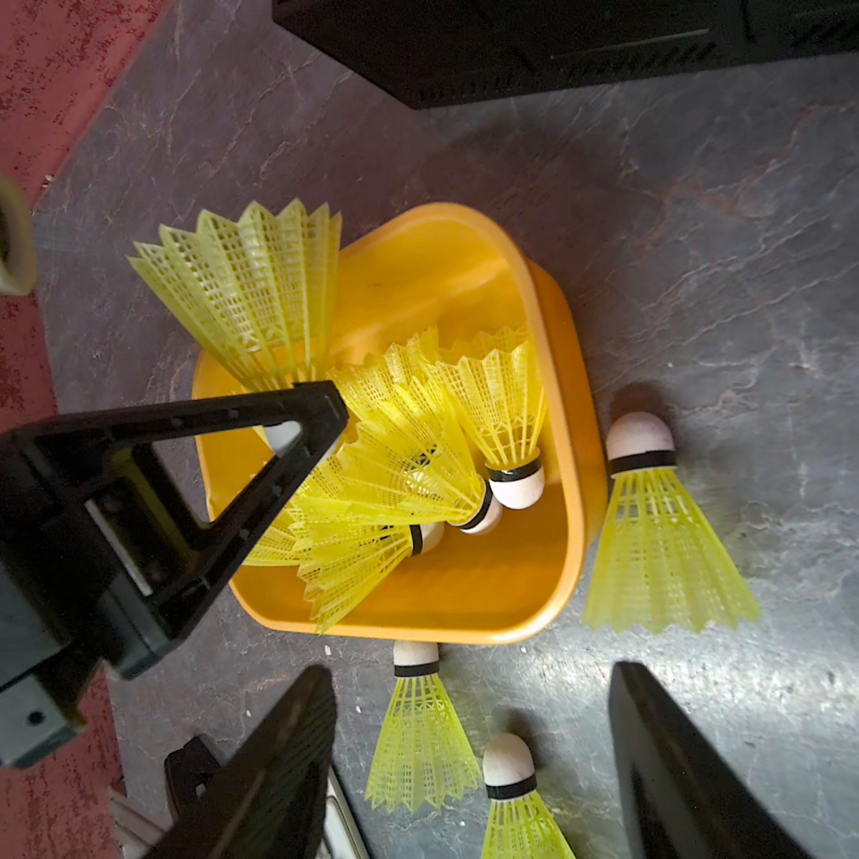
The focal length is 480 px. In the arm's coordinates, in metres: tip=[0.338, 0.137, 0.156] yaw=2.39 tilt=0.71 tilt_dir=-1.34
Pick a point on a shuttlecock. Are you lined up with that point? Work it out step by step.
Shuttlecock: pixel (667, 580)
Going straight down, the gripper lands at: (632, 546)
Gap right in the picture ~ 0.012 m
Gap up in the picture ~ -0.007 m
Picture right, in the arm's axes = (cos(yaw), sin(yaw)) = (cos(2.39), sin(2.39)) = (-0.731, 0.683)
Picture up, in the arm's axes = (-sin(yaw), cos(yaw)) = (-0.683, -0.731)
Move = gap right * picture right + gap up * picture up = 0.012 * (-0.731, 0.683) + (-0.007) * (-0.683, -0.731) = (-0.004, 0.013) m
Target = tip + move = (0.338, 0.137) + (-0.004, 0.013) = (0.334, 0.150) m
Length of the move = sqrt((-0.004)**2 + 0.013**2) = 0.014 m
Lined up (within 0.02 m)? 0.014 < 0.02, so yes
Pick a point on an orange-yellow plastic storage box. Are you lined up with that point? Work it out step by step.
Orange-yellow plastic storage box: pixel (438, 270)
Going straight down, the gripper lands at: (632, 546)
Gap right in the picture ~ -0.102 m
Gap up in the picture ~ 0.106 m
Picture right, in the arm's axes = (cos(yaw), sin(yaw)) = (cos(2.39), sin(2.39)) = (-0.731, 0.683)
Picture up, in the arm's axes = (-sin(yaw), cos(yaw)) = (-0.683, -0.731)
Move = gap right * picture right + gap up * picture up = -0.102 * (-0.731, 0.683) + 0.106 * (-0.683, -0.731) = (0.002, -0.147) m
Target = tip + move = (0.338, 0.137) + (0.002, -0.147) = (0.340, -0.010) m
Length of the move = sqrt(0.002**2 + (-0.147)**2) = 0.147 m
Lined up (within 0.02 m)? 0.147 >= 0.02, so no
